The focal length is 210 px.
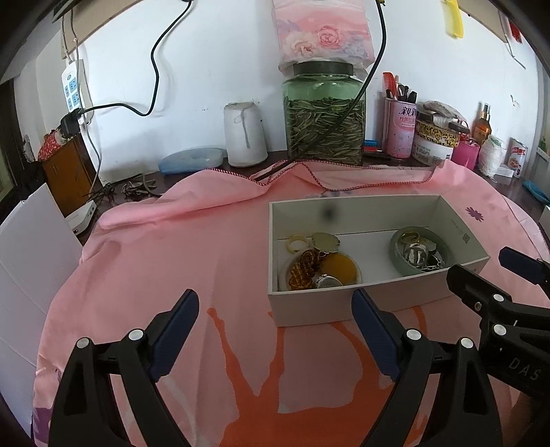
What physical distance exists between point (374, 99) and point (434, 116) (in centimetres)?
13.0

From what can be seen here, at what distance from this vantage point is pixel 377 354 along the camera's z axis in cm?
7.2

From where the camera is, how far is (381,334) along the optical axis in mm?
73

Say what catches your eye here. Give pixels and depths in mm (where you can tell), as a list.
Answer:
- white dish [285, 274]: 166 mm
- green dish [400, 261]: 166 mm
- pale pendant [324, 241]: 187 mm
- yellow ring [297, 242]
- green glass jar [323, 117]
- black cable [368, 78]

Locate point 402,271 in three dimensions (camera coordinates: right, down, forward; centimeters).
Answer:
(11.3, 3.4, 16.3)

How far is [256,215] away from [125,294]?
0.176m

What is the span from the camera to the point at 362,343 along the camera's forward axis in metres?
0.128

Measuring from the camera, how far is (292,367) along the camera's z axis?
12.3cm

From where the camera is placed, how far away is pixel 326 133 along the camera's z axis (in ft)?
0.825

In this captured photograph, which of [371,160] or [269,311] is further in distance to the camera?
[371,160]

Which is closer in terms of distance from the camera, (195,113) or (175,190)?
(175,190)

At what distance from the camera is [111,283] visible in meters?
0.186

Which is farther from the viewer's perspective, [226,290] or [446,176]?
[446,176]

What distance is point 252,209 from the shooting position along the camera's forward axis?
0.834ft

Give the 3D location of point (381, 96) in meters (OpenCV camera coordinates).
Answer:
(0.213, -0.277, 0.322)

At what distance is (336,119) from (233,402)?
0.315 metres

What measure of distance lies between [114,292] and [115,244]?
7.7 cm

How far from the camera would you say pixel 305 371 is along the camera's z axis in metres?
0.120
